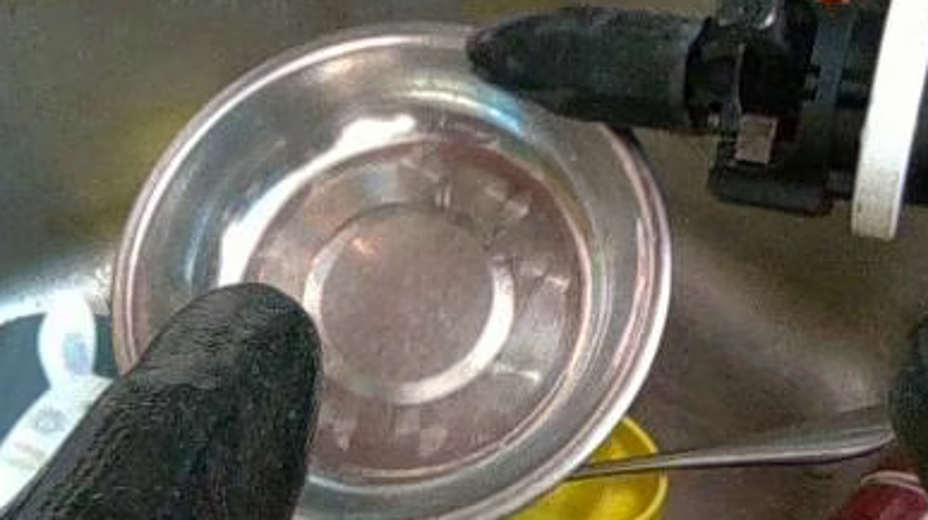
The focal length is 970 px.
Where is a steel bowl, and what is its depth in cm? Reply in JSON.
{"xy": [468, 240], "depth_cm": 27.5}
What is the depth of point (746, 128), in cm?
22.7
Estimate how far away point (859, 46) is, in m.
0.213
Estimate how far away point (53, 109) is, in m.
0.346
